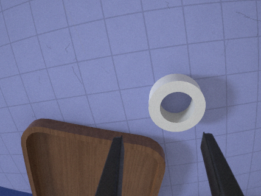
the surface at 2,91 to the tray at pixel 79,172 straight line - 13.5 cm
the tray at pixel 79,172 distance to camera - 27.2 cm
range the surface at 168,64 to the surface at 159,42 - 2.2 cm
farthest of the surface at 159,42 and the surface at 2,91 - the surface at 2,91
